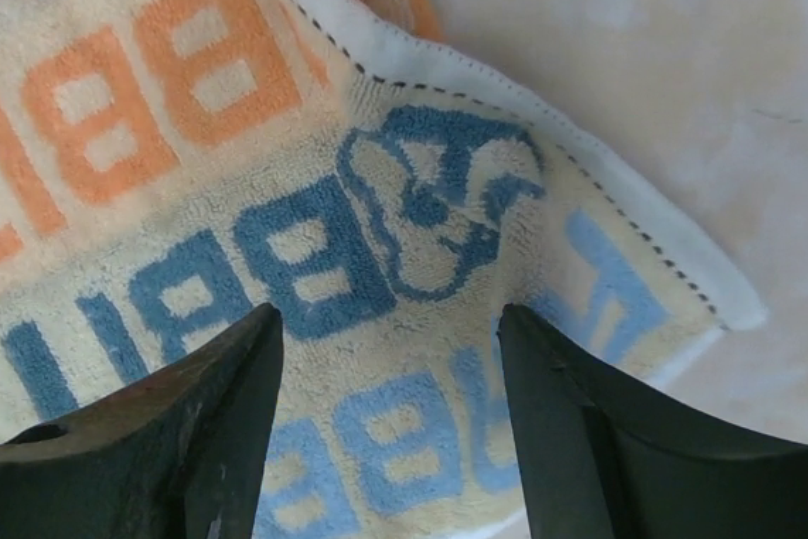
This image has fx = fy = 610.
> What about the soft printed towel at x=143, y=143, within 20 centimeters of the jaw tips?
Yes.
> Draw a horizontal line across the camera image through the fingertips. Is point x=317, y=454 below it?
Yes.
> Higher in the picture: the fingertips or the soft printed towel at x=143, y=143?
The soft printed towel at x=143, y=143.
